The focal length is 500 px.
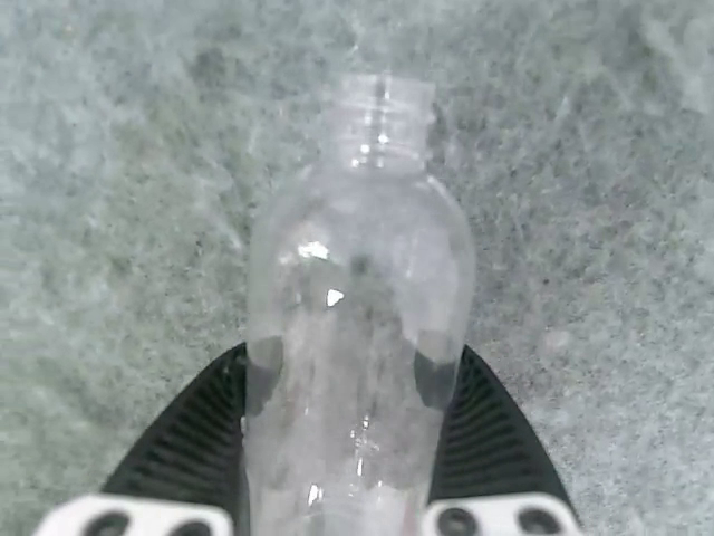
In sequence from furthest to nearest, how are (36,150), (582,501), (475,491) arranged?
(582,501) → (36,150) → (475,491)

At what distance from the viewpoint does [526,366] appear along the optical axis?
0.147 metres

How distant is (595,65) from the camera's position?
12.5 cm

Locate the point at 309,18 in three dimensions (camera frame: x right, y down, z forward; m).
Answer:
(-0.013, -0.057, 0.115)

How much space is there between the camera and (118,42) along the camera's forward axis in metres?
0.112

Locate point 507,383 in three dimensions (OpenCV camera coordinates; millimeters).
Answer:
(41, 34, 148)

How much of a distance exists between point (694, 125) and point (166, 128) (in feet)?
0.437

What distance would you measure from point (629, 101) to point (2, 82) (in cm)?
14.9

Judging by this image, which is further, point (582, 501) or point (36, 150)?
point (582, 501)

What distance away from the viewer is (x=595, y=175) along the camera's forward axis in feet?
0.435

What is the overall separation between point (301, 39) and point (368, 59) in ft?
0.052

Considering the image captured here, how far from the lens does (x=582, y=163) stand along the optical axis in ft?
0.431

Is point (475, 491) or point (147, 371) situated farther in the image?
point (147, 371)

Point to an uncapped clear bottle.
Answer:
[358,269]

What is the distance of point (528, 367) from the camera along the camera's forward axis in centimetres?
14.7

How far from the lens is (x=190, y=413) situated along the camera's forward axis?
0.319 feet

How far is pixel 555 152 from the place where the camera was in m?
0.130
